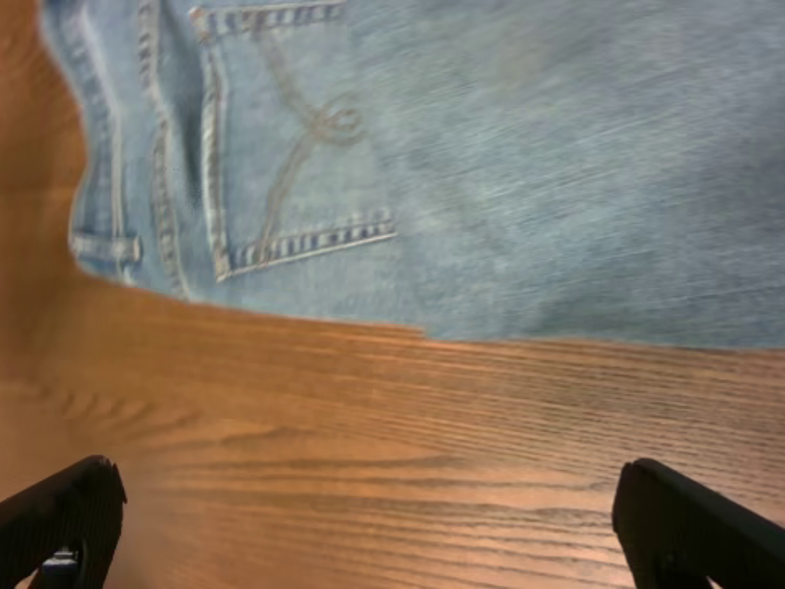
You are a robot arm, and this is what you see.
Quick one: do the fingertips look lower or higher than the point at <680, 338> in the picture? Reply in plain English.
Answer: The fingertips are lower in the picture.
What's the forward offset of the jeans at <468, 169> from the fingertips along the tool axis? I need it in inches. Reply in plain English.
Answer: The approach-axis offset between the TCP and the jeans at <468, 169> is 7 in.
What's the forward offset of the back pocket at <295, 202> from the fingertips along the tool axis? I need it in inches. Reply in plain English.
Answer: The approach-axis offset between the TCP and the back pocket at <295, 202> is 9 in.
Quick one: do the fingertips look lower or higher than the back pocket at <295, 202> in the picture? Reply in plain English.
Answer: In the picture, the fingertips appear lower than the back pocket at <295, 202>.
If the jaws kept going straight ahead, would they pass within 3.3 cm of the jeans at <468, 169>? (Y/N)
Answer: N
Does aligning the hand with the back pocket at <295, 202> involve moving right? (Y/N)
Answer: N
